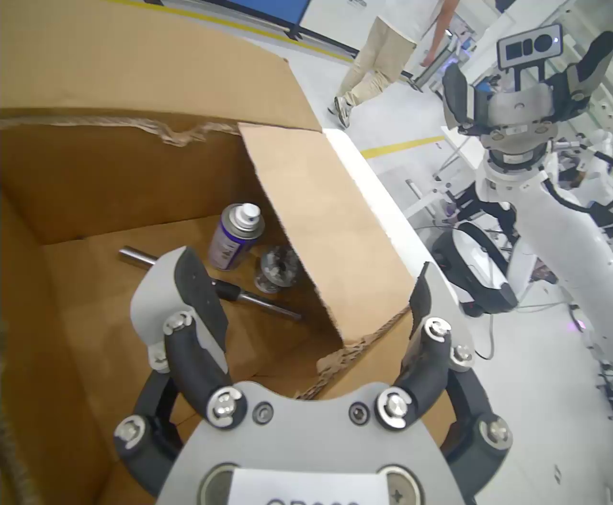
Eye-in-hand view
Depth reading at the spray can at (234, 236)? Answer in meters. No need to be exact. Approx. 0.23 m.
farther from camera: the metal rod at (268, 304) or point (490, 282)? Point (490, 282).
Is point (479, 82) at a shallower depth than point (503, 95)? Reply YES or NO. NO.
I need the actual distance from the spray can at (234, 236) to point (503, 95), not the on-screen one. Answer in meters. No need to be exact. Approx. 0.31 m.
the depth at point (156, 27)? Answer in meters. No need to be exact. Approx. 0.19 m.
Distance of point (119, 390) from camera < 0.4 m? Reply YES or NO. YES.
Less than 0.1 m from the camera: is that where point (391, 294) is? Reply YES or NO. NO.
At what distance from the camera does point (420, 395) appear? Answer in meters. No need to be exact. Approx. 0.06 m.
